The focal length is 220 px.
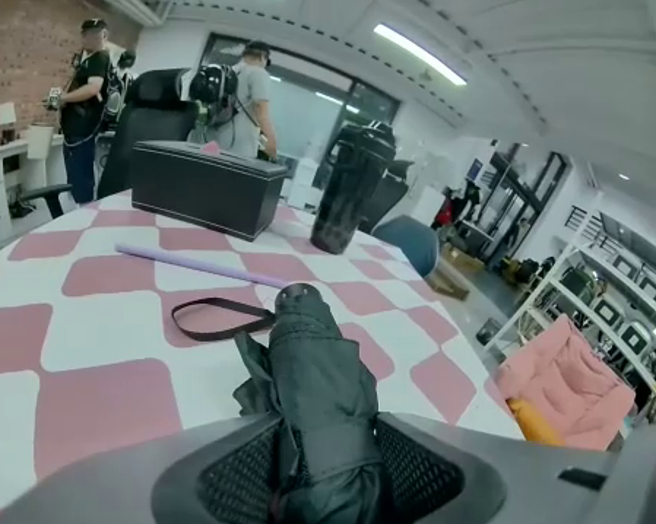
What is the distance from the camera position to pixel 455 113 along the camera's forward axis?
3.78 meters

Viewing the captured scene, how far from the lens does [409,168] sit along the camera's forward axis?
12.940 ft

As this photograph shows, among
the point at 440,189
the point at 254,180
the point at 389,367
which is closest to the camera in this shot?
the point at 389,367

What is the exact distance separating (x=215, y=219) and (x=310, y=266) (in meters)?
0.15

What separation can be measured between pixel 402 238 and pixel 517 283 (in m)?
6.34

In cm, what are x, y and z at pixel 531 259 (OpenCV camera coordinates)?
(633.6, -36.5, 555.5)

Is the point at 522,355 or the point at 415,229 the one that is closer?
the point at 522,355

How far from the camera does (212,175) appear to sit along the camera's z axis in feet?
0.86

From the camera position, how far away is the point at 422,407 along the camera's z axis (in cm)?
15.0

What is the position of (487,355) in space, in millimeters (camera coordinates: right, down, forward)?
(1753, 956, 1948)

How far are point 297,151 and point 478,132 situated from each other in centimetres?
354.6

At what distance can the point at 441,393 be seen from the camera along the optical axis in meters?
0.17

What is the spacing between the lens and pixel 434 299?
0.38m

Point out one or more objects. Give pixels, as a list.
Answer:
- umbrella [317,364]

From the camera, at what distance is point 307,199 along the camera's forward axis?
13.300ft

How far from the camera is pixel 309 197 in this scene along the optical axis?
4045 millimetres

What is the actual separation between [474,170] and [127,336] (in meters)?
6.02

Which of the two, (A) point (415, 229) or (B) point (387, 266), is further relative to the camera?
(A) point (415, 229)
